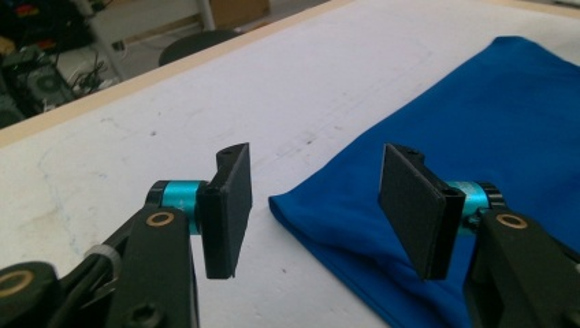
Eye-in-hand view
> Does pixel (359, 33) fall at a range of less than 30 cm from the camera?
No
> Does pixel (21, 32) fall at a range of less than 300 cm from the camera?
Yes
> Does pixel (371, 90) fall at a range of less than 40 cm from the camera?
Yes
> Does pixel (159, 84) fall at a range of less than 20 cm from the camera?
No
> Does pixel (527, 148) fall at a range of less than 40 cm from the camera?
Yes
